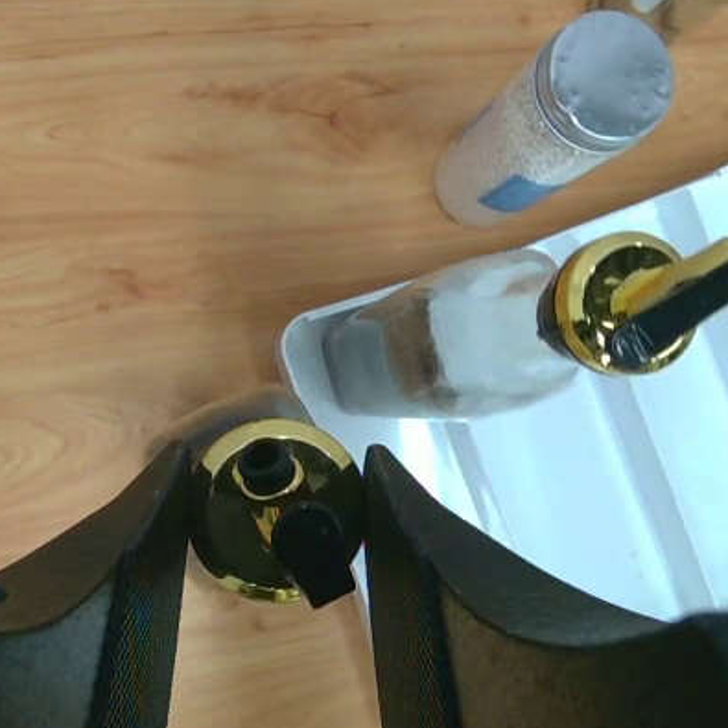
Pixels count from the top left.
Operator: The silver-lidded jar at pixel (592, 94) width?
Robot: 5.4 cm
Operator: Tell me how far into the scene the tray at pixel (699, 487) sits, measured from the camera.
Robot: 44.7 cm
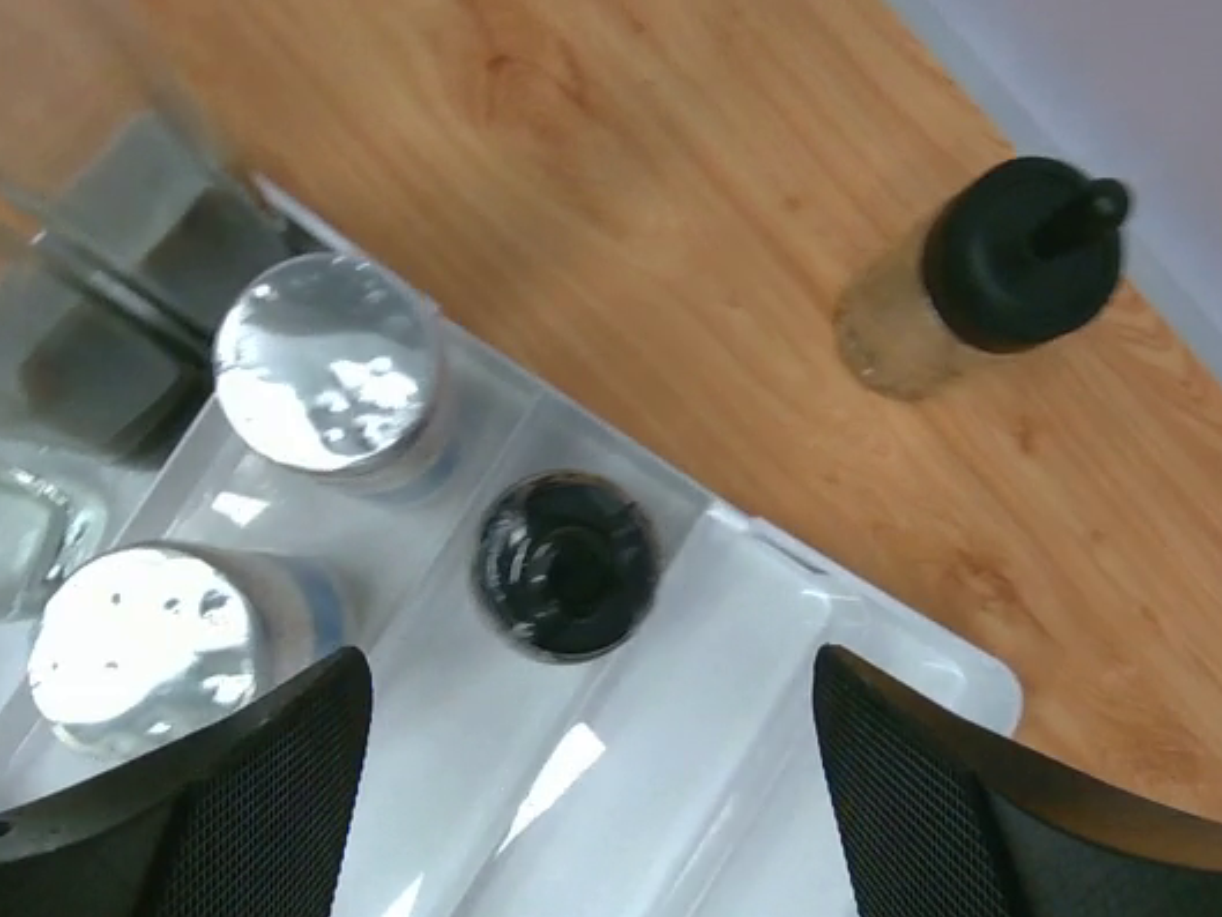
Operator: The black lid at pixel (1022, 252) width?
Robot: 6.2 cm
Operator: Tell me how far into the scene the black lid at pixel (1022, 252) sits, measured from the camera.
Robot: 29.1 cm
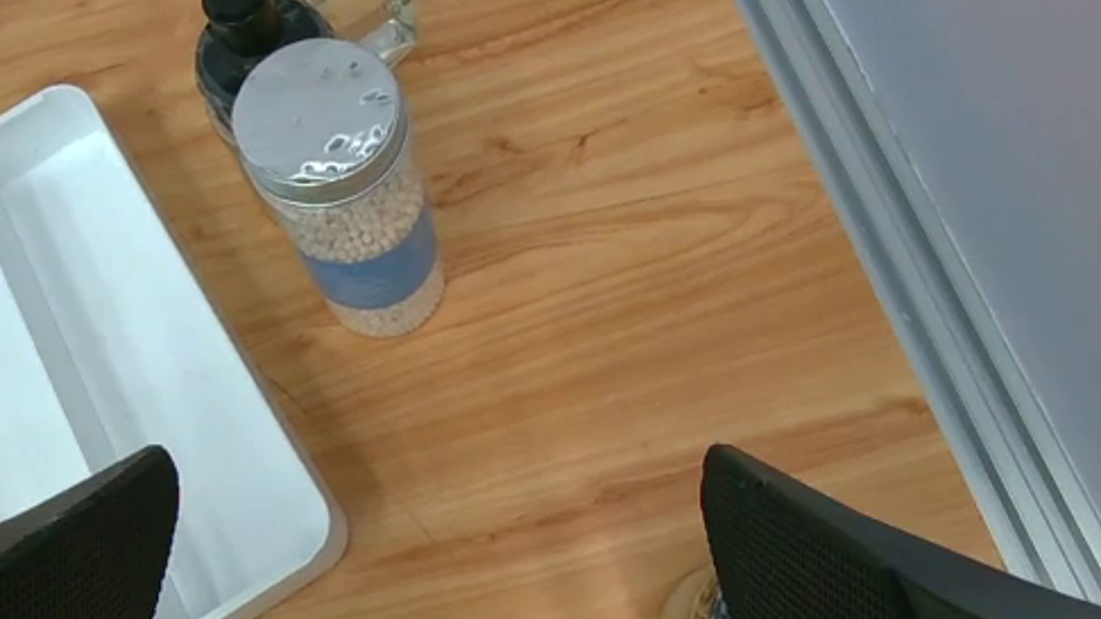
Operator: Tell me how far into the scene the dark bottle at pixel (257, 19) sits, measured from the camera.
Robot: 31.4 cm
